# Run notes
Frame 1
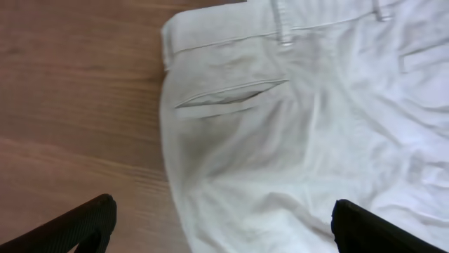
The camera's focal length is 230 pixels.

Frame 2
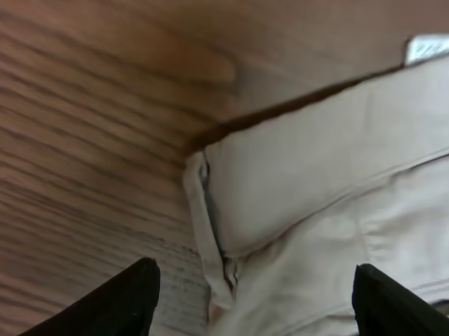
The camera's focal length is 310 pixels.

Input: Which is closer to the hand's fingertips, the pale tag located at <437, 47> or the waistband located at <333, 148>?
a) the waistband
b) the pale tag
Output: a
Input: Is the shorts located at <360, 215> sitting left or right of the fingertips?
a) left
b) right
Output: b
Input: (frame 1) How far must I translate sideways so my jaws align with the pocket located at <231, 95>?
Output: right 0.8 cm
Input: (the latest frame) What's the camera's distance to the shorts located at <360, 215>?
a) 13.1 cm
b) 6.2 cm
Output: a
